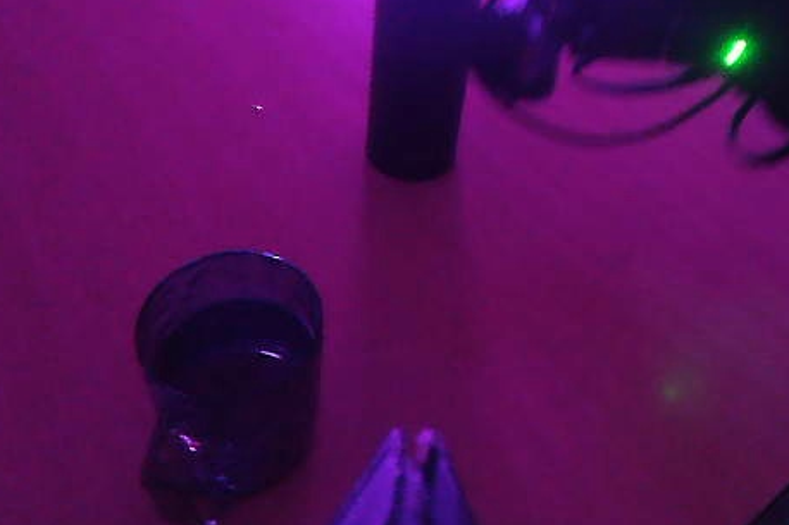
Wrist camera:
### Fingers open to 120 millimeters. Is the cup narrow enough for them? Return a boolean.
true

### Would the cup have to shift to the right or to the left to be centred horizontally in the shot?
right

